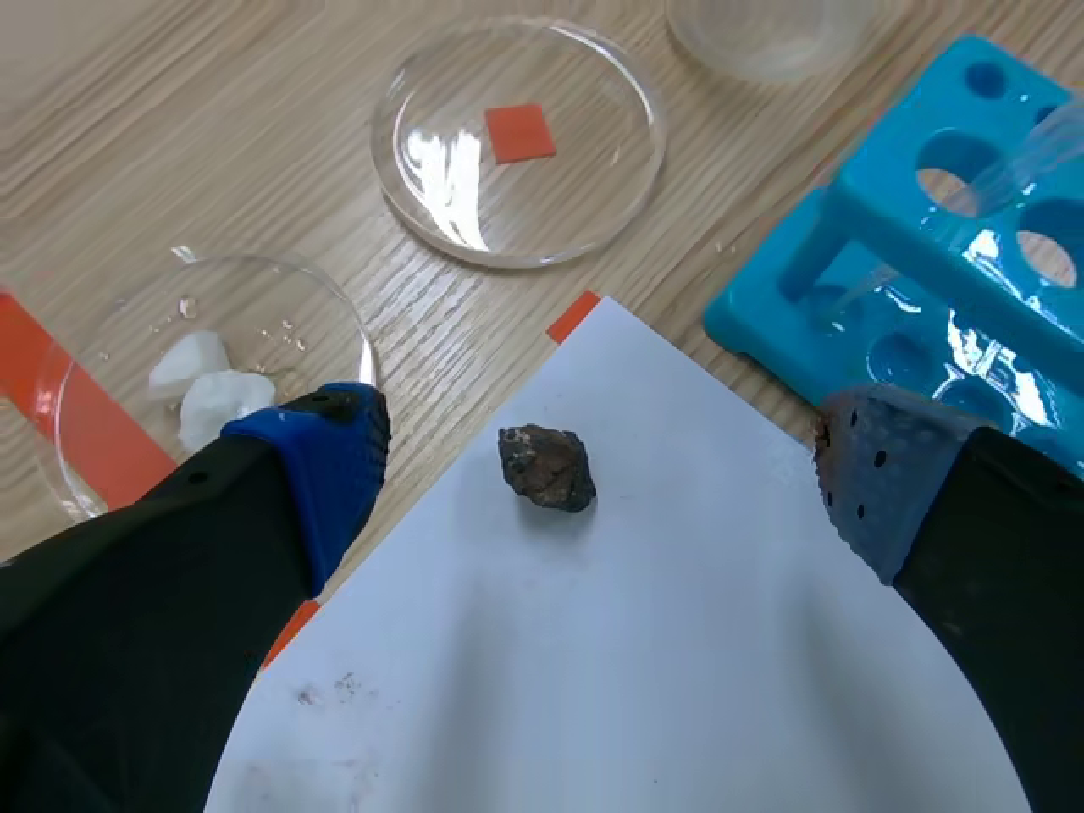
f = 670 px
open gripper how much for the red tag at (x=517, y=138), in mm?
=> 20
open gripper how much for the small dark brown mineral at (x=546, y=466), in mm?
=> 21
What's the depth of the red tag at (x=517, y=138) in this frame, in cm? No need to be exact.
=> 21
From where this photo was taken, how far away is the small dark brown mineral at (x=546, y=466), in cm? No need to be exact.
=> 16
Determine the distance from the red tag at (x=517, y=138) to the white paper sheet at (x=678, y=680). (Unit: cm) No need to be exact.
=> 17
